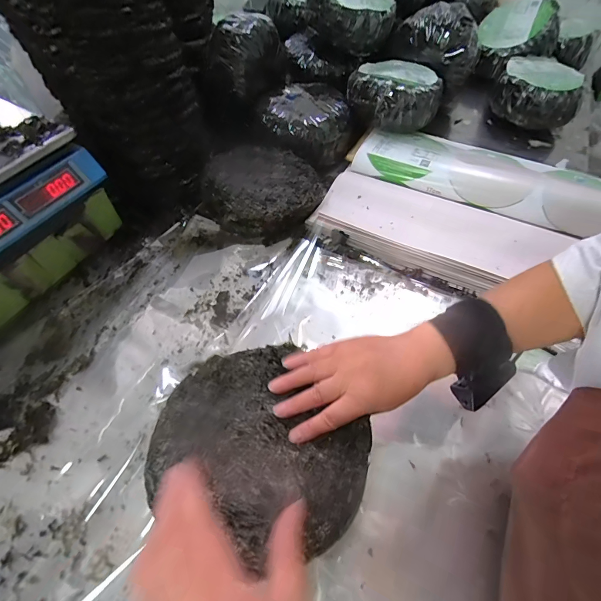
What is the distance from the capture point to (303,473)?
0.303 m

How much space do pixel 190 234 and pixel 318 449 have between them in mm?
458

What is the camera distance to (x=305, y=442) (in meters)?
0.316

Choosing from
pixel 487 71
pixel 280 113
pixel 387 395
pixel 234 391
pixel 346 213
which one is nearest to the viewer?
pixel 387 395

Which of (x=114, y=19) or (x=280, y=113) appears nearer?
(x=114, y=19)

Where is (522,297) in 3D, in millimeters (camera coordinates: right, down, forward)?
(218, -2, 325)

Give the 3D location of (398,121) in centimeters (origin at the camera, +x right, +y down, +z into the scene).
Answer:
(20.5, -36.9, 71.8)

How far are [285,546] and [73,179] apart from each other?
53.9 centimetres

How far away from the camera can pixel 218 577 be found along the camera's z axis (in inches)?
7.19

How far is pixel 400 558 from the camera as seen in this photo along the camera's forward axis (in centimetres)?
36.3

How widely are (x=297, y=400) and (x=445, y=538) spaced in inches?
9.49

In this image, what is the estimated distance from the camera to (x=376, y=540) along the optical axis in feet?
1.207

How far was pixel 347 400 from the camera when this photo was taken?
0.303 meters

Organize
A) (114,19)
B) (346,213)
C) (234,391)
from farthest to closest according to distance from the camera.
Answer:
(346,213), (114,19), (234,391)

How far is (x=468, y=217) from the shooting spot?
2.054ft

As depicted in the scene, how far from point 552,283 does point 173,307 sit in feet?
1.619

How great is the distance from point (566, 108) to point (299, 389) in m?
0.873

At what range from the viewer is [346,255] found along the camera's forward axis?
59.3 centimetres

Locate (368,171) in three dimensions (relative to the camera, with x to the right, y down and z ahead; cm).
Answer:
(14.2, -26.2, 71.1)

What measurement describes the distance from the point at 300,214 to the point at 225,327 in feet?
0.765

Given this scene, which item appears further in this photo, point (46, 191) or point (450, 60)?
point (450, 60)

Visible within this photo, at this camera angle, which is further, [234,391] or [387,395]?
[234,391]

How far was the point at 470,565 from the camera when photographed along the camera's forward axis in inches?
13.95
